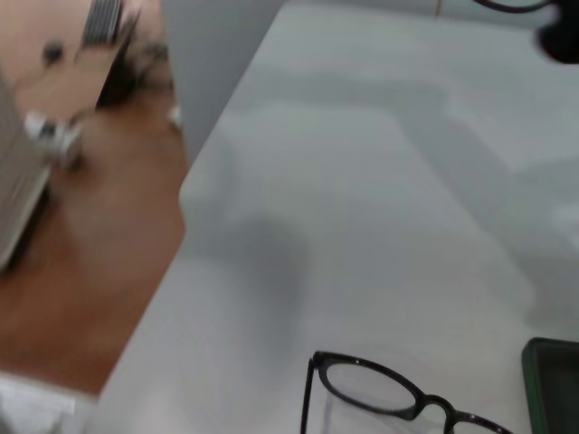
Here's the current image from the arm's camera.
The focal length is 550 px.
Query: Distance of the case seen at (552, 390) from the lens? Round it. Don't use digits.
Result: thirty-four centimetres
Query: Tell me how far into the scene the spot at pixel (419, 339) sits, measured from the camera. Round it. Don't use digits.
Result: thirty-six centimetres
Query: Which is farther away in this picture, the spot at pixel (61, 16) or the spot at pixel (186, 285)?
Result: the spot at pixel (61, 16)
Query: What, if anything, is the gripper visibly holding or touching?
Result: Nothing visible
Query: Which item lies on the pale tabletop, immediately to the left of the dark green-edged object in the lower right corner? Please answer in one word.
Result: Glasses
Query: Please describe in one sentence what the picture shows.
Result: A pair of black-framed glasses rests on a pale tabletop beside a partly visible dark green-edged object, with a blurred reddish-brown floor and other items in the background.
